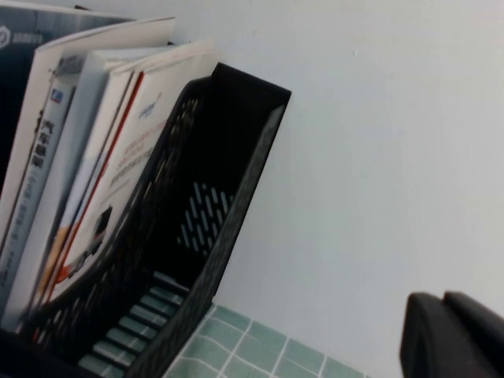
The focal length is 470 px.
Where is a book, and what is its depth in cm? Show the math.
Location: (48, 135)
Edge pixels: (21, 187), (41, 193)
Apparent size = sqrt((41 - 21)^2 + (193 - 187)^2) = 21 px
True size ≈ 1.4 cm
Distance from the camera = focal length * true size / apparent size = 470 * 1.4 / 21 = 31.3 cm
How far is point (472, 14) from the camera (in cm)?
43.4
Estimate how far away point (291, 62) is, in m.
0.490
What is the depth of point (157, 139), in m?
0.436
